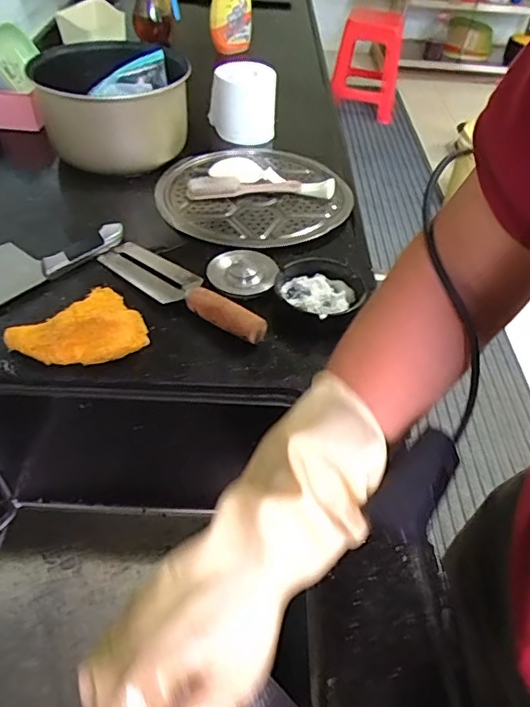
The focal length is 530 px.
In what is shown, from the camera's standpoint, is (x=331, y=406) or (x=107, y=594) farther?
(x=107, y=594)

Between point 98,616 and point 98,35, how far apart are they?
1.221 metres

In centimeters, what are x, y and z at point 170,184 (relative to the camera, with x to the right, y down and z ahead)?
(-14.1, -25.1, 79.3)

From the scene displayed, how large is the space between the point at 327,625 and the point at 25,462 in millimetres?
434

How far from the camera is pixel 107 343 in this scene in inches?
20.53

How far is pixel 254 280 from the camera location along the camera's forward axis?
63.2 centimetres

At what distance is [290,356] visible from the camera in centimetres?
56.6

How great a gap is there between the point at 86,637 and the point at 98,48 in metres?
0.822

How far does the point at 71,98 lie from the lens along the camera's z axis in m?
0.689

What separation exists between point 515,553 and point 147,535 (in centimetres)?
44.8

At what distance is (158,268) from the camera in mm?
641

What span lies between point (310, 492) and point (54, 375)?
336 millimetres

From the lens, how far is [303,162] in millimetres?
868

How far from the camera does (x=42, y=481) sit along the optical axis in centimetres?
64.9

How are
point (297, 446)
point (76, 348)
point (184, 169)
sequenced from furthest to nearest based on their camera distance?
point (184, 169), point (76, 348), point (297, 446)

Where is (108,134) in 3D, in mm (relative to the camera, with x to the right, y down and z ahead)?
(-228, -320, 778)

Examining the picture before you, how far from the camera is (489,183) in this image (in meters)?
0.265

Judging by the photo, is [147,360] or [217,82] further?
[217,82]

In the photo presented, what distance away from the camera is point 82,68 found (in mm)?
839

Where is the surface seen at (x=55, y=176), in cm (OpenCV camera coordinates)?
(-31.4, -26.5, 79.9)

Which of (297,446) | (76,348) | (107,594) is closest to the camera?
(297,446)

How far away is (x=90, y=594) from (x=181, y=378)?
275 millimetres

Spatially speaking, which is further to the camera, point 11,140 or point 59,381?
point 11,140
